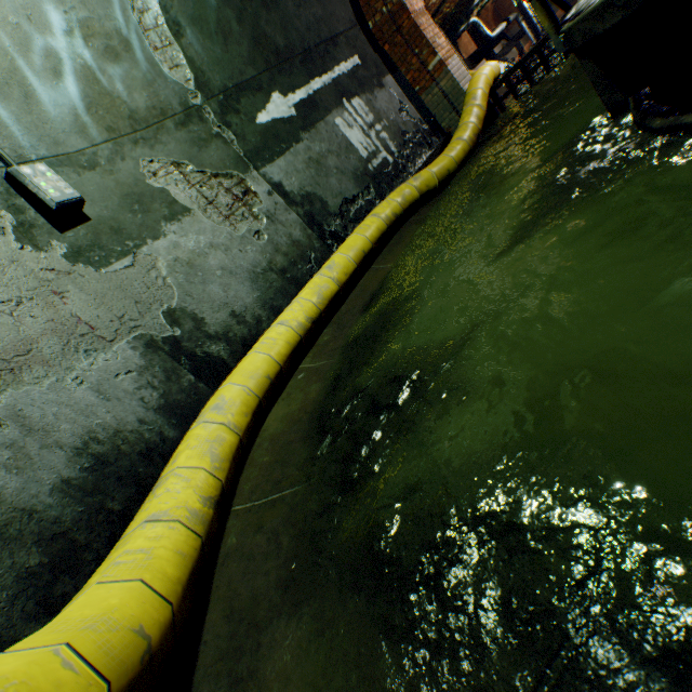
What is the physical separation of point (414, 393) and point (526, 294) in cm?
94

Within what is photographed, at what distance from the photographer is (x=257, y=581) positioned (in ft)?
5.28

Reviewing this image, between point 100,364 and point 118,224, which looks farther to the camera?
point 118,224

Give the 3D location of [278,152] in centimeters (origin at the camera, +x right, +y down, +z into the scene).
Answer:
(-94, -268, 481)

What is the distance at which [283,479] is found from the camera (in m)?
2.25

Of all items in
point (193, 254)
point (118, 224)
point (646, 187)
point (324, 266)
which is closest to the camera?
point (646, 187)

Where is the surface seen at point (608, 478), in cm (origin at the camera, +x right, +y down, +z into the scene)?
(83, 42, 110)

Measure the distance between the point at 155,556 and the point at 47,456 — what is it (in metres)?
1.03

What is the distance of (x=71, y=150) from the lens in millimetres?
3164

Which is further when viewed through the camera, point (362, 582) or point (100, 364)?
point (100, 364)

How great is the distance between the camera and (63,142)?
10.2ft

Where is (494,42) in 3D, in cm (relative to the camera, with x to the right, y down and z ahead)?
(1512, -3084, 3519)

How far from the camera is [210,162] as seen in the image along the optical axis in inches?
164

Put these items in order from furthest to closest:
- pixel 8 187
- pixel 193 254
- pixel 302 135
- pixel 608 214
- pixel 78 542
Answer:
pixel 302 135 → pixel 193 254 → pixel 8 187 → pixel 608 214 → pixel 78 542

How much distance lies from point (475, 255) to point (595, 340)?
1944 mm

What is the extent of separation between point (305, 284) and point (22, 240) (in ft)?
8.89

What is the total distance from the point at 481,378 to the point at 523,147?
4.42 metres

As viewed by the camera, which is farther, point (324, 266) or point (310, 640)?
point (324, 266)

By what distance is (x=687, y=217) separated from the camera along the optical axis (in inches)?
64.4

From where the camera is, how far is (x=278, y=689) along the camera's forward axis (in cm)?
114

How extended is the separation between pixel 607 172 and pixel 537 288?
4.01ft

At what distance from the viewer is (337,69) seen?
5.84m

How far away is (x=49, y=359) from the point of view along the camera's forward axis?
2.28 m
